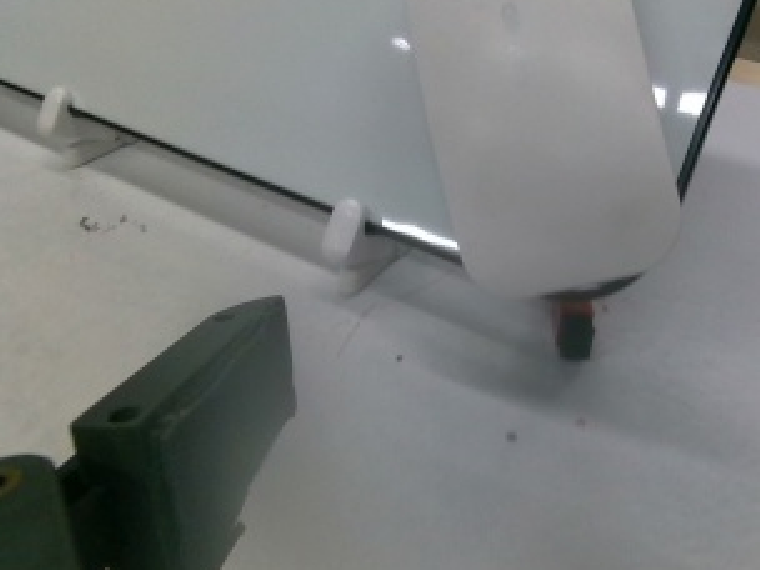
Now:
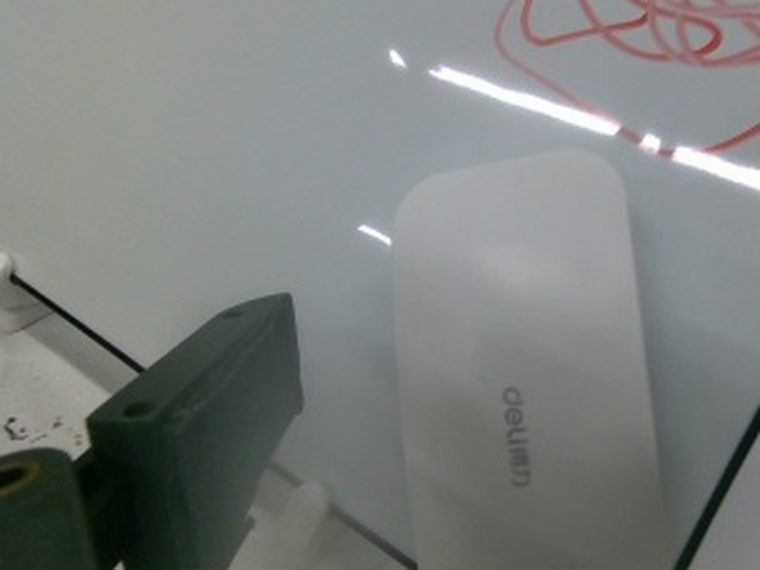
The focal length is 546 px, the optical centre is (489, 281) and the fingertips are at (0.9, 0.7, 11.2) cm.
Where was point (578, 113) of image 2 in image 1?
out of view
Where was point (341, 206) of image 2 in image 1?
out of view
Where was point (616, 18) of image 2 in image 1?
out of view
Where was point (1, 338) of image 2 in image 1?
[66, 171]
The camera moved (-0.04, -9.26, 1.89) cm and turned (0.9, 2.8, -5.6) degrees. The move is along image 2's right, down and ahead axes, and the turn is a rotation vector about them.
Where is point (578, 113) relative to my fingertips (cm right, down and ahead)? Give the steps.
In image 1: out of view, so can't triangulate
Depth ≈ 15.7 cm
Right of the camera = (x − centre x) × depth ÷ focal length = (578 − 489) × 15.7 ÷ 546 = 2.6 cm
Down from the camera = (y − centre y) × depth ÷ focal length = (113 − 281) × 15.7 ÷ 546 = -4.8 cm
From the fingertips = (right, down, depth) − fingertips = (2.6, -4.8, 15.7) − (0.9, 0.7, 11.2) = (1.7, -5.5, 4.5) cm
Between the fingers? no
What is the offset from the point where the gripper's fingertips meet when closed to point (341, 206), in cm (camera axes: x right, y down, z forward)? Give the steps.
In image 1: out of view, so can't triangulate
Depth ≈ 17.7 cm
Right of the camera = (x − centre x) × depth ÷ focal length = (341 − 489) × 17.7 ÷ 546 = -4.8 cm
Down from the camera = (y − centre y) × depth ÷ focal length = (206 − 281) × 17.7 ÷ 546 = -2.4 cm
From the fingertips = (right, down, depth) − fingertips = (-4.8, -2.4, 17.7) − (0.9, 0.7, 11.2) = (-5.7, -3.1, 6.5) cm
Between the fingers? no
